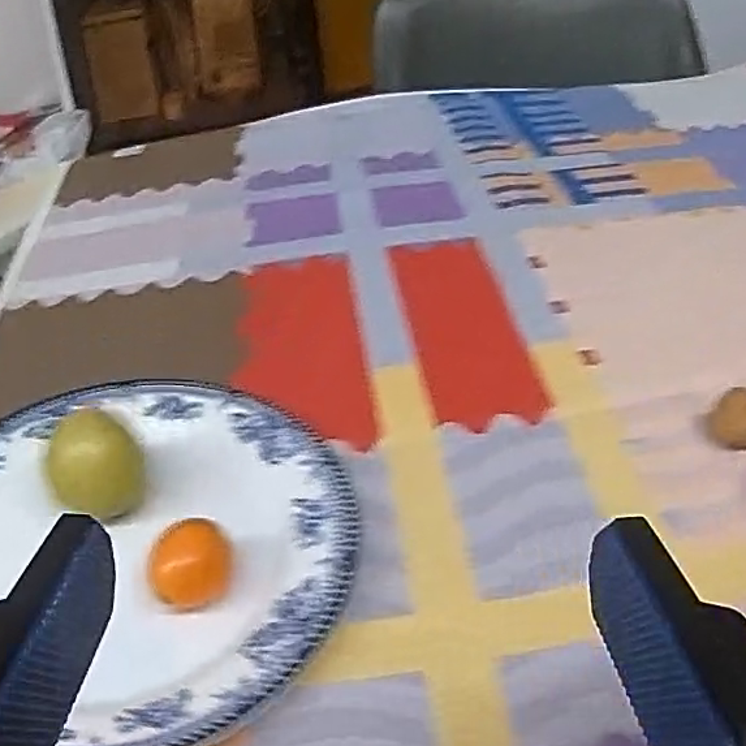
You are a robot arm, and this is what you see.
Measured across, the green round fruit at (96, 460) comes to 4.7 cm.
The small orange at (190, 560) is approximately 3.2 cm in width.
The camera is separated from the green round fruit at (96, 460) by 32.2 cm.
